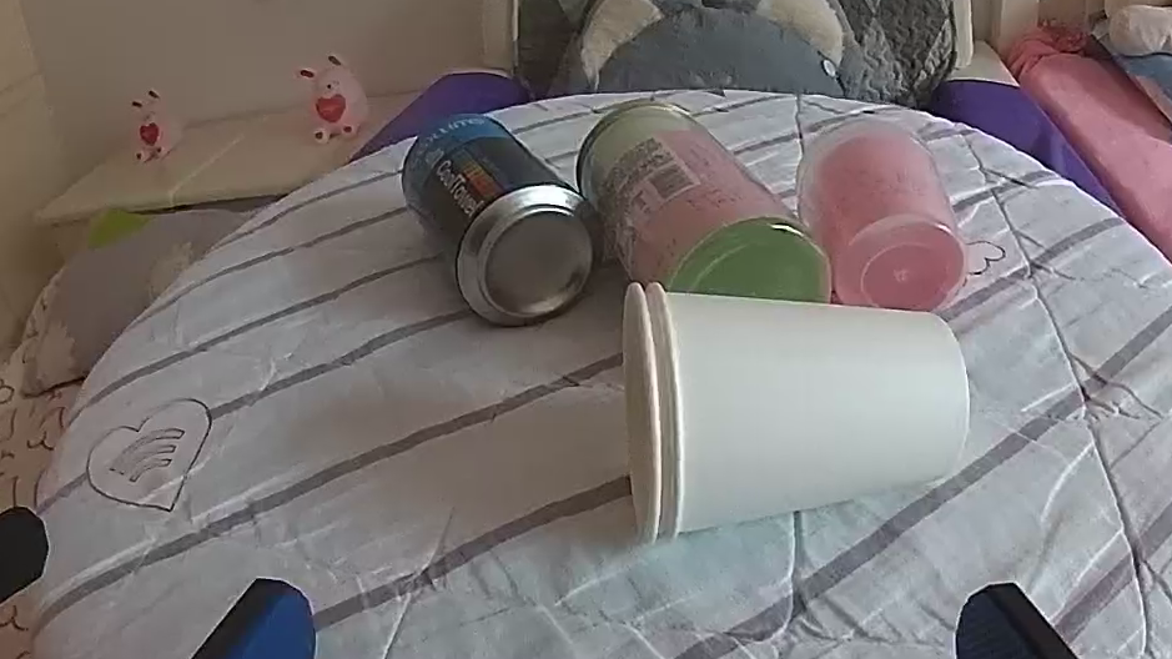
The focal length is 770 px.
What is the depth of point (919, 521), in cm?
21.7
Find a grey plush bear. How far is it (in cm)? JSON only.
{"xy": [648, 33], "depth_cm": 96.9}
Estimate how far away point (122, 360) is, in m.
0.329
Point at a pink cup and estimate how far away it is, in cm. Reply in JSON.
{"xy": [878, 212], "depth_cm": 27.4}
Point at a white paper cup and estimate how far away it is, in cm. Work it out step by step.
Location: (759, 410)
Edge pixels: (793, 302), (802, 509)
Size in the image = √((802 - 793)² + (509 - 302)²) = 207 px
True size ≈ 5.6 cm
Depth = focal length × true size / size in the image = 770 × 5.6 / 207 = 20.8 cm
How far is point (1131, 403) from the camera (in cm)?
24.3
